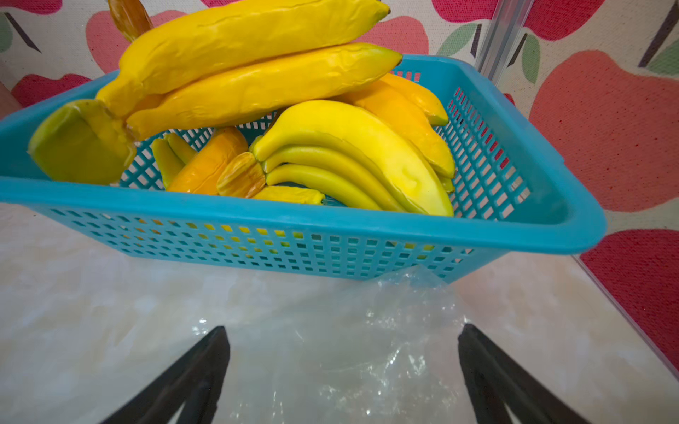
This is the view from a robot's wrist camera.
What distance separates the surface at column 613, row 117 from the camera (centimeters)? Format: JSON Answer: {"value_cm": 27.0}
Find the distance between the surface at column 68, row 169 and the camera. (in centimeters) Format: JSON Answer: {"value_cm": 12.4}
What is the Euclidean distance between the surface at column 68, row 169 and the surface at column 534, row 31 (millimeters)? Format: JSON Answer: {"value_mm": 520}
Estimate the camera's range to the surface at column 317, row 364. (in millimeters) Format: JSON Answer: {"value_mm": 159}
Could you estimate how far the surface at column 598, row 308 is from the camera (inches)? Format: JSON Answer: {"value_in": 7.5}
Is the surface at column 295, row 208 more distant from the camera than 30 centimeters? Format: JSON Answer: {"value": false}
